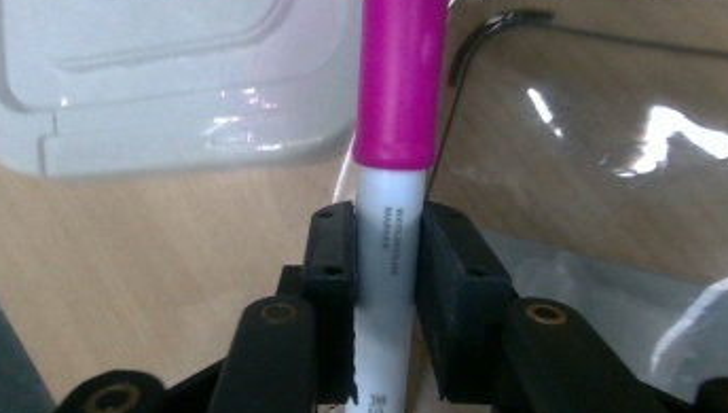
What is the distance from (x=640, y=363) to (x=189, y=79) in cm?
15.9

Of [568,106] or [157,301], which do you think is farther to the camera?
[157,301]

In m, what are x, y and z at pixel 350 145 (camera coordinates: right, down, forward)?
(-0.004, -0.019, 0.143)

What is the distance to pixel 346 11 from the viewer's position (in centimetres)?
13.9

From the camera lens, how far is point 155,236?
15.9cm

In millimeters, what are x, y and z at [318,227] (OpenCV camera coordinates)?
(-9, 4, 94)

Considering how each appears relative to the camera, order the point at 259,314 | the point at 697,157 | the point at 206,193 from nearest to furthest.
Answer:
the point at 259,314 < the point at 697,157 < the point at 206,193

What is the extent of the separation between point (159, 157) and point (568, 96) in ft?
0.422

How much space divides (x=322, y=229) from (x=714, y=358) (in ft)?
0.360

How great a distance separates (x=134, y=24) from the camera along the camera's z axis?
0.503 feet

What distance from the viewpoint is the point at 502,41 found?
0.135 m

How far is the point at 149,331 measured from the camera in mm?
158

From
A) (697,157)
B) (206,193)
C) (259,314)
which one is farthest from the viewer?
(206,193)

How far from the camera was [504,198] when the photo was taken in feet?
0.438

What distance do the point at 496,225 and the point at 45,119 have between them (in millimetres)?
159

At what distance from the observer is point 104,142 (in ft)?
0.514

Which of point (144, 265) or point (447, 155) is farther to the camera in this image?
point (144, 265)

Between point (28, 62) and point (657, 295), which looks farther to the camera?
point (28, 62)

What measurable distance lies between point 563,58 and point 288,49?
0.262ft

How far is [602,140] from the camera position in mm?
129

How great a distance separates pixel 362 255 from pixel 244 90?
7.8cm

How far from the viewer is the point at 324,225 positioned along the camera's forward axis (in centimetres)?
9.5

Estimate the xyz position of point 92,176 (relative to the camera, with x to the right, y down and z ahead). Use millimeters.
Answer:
(-98, -11, 161)
